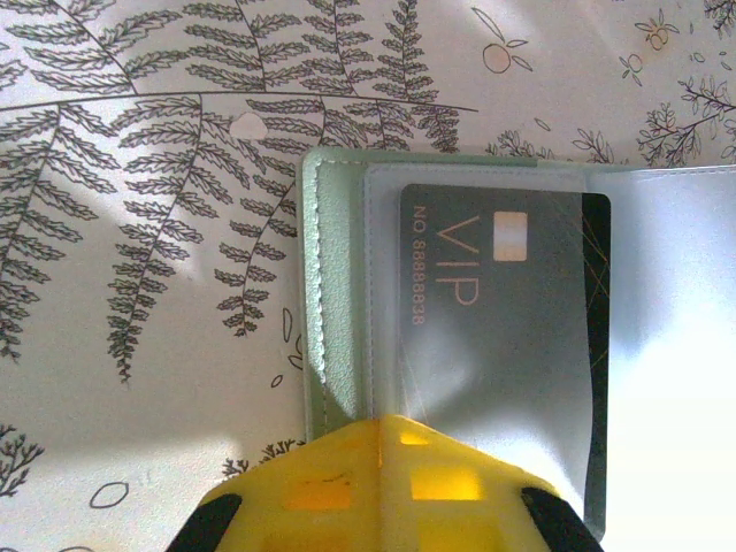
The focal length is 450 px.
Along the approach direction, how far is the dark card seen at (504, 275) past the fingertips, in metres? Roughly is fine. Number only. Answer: 0.03
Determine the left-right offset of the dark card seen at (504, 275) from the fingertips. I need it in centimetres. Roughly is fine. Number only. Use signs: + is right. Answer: 3
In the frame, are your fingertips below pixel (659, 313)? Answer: yes
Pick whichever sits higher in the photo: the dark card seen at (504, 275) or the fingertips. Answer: the dark card seen at (504, 275)
